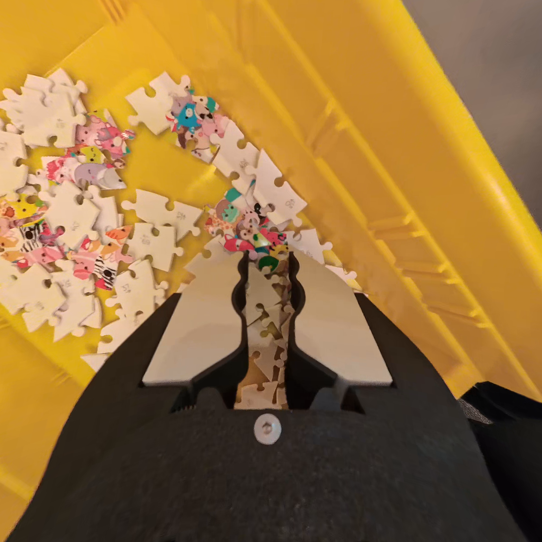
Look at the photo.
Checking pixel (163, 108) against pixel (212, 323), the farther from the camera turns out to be pixel (163, 108).
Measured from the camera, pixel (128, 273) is 5.4 in away.
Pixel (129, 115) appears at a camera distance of 5.2 in.
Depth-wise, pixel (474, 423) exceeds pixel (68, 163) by 5.1 in.
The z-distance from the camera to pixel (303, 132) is 3.7 in.
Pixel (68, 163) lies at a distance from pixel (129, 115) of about 1.7 in.
